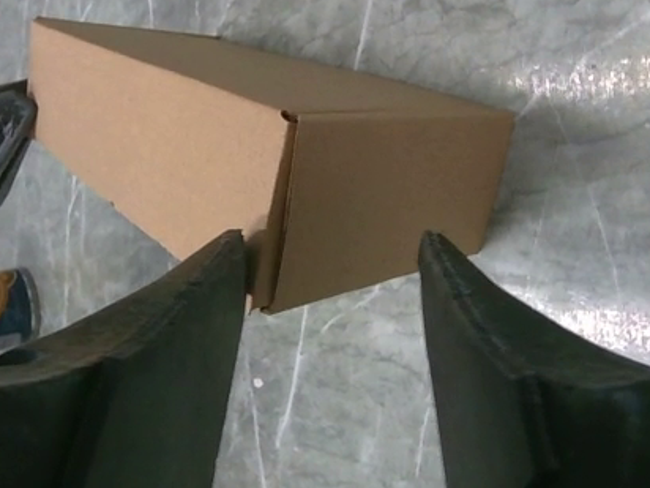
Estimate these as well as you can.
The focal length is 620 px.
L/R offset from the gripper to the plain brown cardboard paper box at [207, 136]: 3.4 centimeters left.
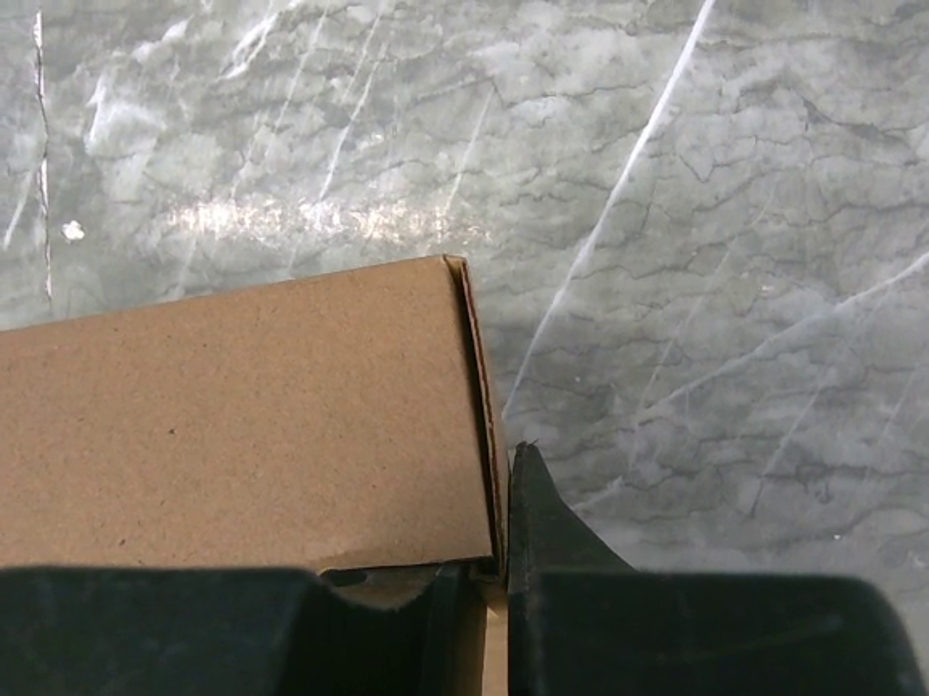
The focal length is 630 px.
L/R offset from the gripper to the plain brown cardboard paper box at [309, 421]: 2.7 centimeters left.
